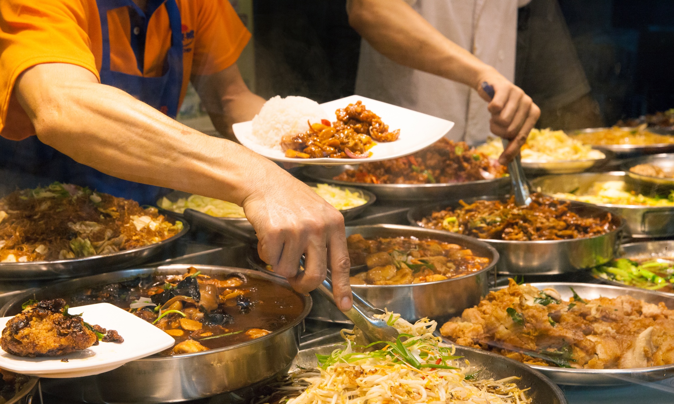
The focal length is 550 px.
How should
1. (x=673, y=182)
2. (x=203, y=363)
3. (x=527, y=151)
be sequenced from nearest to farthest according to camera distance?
(x=203, y=363), (x=673, y=182), (x=527, y=151)

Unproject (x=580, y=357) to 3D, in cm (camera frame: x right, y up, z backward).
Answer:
(78, -50, -176)

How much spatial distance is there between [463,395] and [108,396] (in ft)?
3.08

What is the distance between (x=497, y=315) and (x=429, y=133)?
78 cm

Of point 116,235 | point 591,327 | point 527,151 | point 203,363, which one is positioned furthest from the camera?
point 527,151

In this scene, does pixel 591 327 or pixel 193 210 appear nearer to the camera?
pixel 591 327

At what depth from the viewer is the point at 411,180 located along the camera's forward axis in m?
3.21

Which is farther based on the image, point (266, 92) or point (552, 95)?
point (552, 95)

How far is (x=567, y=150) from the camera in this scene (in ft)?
12.5

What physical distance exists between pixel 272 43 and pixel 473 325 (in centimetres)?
158

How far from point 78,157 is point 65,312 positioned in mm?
502

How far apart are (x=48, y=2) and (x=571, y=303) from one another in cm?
215

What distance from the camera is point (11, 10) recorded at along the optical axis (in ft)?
5.98

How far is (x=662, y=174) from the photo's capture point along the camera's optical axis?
3281mm

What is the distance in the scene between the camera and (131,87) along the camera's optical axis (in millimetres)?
2240

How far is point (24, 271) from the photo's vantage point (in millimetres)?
1974

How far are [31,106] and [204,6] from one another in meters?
1.02

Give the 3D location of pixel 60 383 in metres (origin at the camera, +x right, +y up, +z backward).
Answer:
(-0.77, -0.51, -1.53)

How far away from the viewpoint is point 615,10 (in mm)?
2945

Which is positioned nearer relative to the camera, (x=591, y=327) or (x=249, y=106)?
(x=591, y=327)

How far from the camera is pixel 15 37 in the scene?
5.82ft

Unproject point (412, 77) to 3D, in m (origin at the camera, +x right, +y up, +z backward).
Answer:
(0.38, 0.63, -2.77)

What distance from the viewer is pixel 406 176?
10.7 feet
